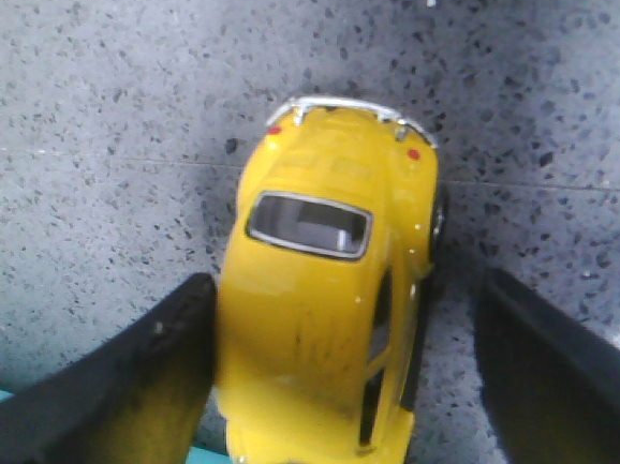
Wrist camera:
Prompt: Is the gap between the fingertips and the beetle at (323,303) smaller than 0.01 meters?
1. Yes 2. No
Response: 2.

